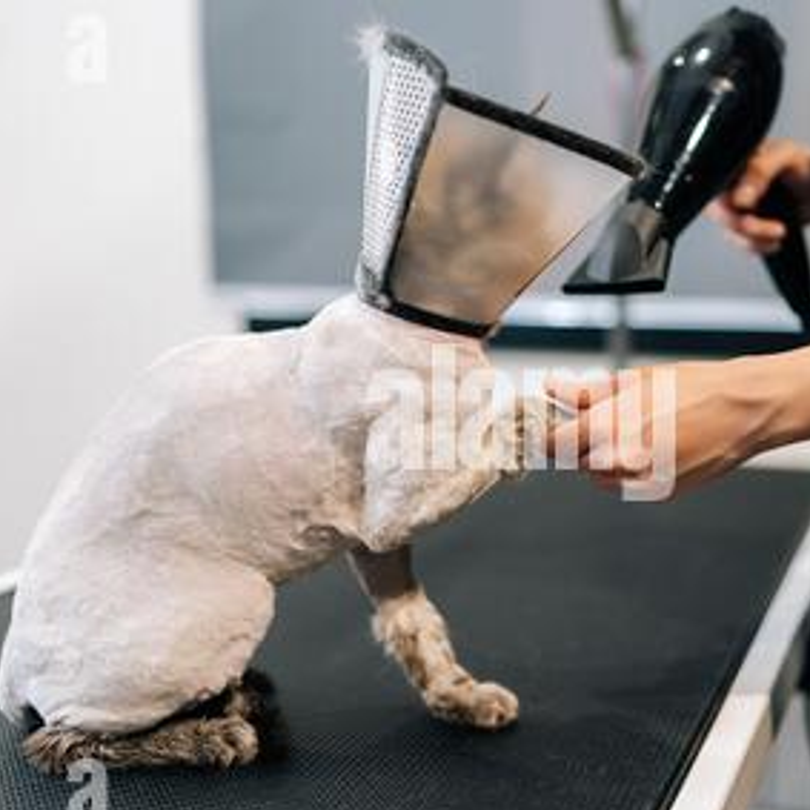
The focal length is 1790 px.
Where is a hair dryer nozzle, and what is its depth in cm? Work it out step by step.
Pixel: (625, 256)
Endpoints: (568, 293), (659, 224)
Apparent span = sqrt((659 - 568)^2 + (293 - 224)^2) = 114 px
True span: about 7.1 cm
Distance from the camera = focal length * true span / apparent span = 1790 * 7.1 / 114 = 111.5 cm
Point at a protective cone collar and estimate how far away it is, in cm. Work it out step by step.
Pixel: (465, 193)
Endpoints: (373, 32), (522, 290)
Apparent span = sqrt((522 - 373)^2 + (290 - 32)^2) = 298 px
True span: about 15.2 cm
Distance from the camera = focal length * true span / apparent span = 1790 * 15.2 / 298 = 91.3 cm
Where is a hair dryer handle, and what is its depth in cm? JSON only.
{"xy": [791, 259], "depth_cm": 133.5}
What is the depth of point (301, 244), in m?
1.784
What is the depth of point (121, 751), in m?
0.968
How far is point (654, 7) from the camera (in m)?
1.639
